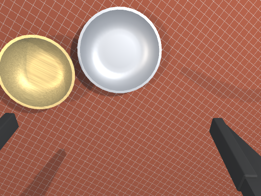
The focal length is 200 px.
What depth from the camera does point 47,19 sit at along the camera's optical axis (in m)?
0.240

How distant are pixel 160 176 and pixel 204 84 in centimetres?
15.8

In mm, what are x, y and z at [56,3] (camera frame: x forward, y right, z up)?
(236, -86, 110)

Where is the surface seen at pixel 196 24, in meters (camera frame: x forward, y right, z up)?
(0.259, 0.085, 0.094)

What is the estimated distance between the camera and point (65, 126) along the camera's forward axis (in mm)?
280

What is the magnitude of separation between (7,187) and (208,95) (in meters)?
0.323

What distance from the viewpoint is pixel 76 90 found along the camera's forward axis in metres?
0.268

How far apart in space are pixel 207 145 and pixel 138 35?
19.5cm

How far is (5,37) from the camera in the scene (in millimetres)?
241

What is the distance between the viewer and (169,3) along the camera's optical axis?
24.9 centimetres

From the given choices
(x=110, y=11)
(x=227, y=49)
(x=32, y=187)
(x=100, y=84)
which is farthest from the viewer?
(x=32, y=187)

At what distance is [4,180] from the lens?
11.60 inches

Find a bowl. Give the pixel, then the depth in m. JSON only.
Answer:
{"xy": [119, 49], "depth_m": 0.254}

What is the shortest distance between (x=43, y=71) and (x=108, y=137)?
125 mm

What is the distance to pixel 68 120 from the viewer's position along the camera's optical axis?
27.8cm

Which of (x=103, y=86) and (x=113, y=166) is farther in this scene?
(x=113, y=166)

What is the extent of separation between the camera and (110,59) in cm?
25.7

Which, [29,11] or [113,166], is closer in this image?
[29,11]
